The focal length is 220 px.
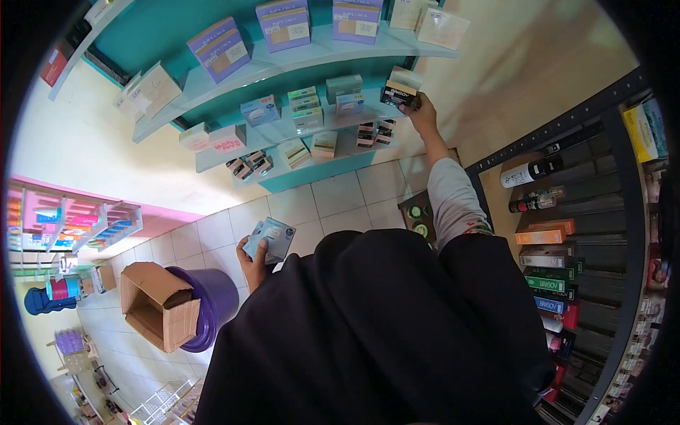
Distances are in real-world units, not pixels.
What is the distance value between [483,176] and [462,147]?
3.148 ft

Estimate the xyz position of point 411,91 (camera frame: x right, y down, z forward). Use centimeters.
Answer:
(16.4, -30.4, 43.1)

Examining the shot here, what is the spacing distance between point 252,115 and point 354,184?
0.980 metres

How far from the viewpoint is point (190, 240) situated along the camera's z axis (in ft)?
4.269

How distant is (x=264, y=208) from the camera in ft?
4.423

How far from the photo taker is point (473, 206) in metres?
0.324

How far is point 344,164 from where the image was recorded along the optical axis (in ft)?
4.457

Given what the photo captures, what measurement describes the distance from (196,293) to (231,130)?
85.6 cm

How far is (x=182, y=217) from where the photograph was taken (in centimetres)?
127.9

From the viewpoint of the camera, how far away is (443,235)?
1.092 ft

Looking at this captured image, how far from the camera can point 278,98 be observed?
1.564 ft

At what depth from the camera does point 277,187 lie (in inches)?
51.29

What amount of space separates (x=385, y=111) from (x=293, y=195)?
0.964m

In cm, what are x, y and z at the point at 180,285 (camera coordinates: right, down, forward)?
(-76.2, 31.0, 78.7)

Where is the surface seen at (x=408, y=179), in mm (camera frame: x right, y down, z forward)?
(441, -269, 1377)

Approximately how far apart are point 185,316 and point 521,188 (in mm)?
1424

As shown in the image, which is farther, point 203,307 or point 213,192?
point 213,192

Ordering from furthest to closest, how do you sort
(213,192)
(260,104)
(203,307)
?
(213,192) > (203,307) > (260,104)

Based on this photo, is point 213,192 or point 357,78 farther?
point 213,192

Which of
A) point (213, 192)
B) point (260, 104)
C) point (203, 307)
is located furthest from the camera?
point (213, 192)

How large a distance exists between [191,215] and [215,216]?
7.66 inches

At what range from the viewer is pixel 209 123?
1.528ft
